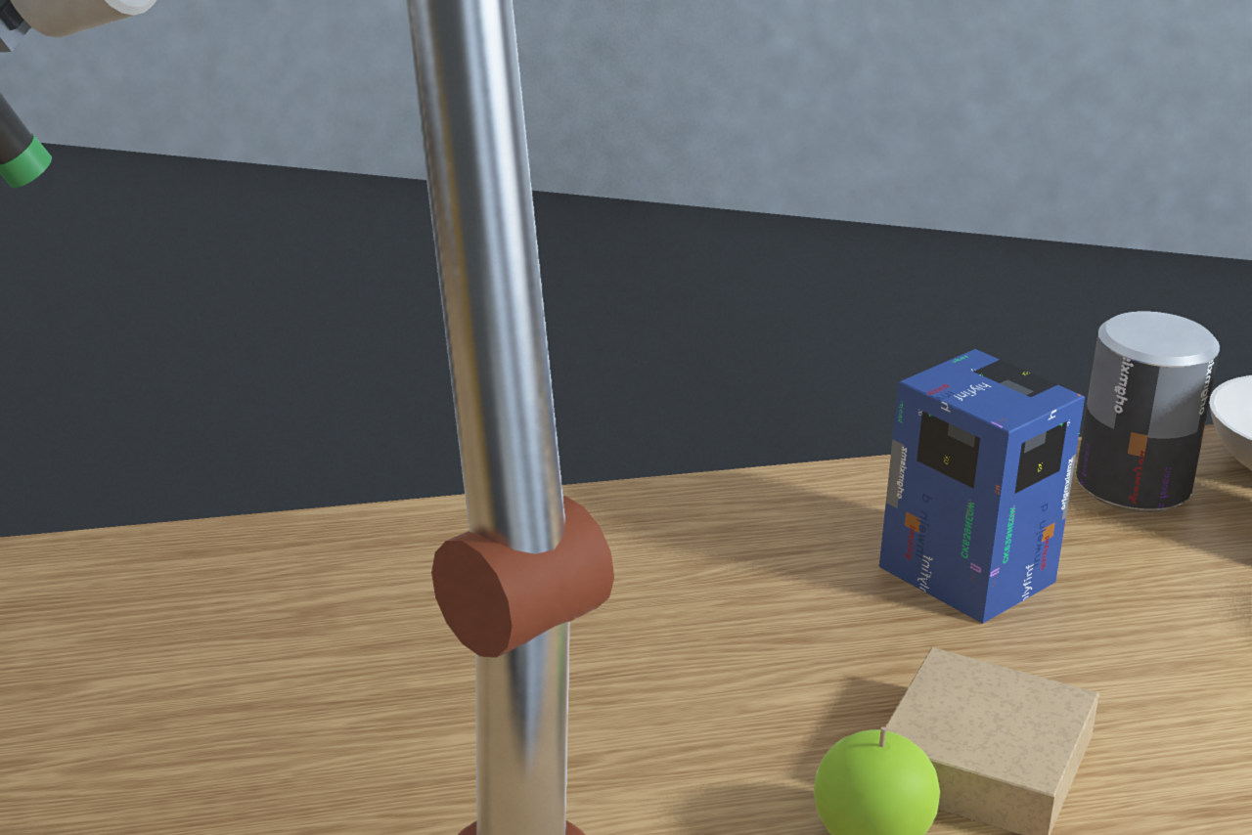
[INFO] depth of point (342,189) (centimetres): 397.9
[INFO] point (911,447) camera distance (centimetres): 112.8
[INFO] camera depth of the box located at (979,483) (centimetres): 109.6
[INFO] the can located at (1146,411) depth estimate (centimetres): 121.0
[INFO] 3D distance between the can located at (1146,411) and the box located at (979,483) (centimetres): 17.3
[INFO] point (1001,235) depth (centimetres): 386.4
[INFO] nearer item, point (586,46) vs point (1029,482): point (1029,482)
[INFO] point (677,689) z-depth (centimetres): 106.2
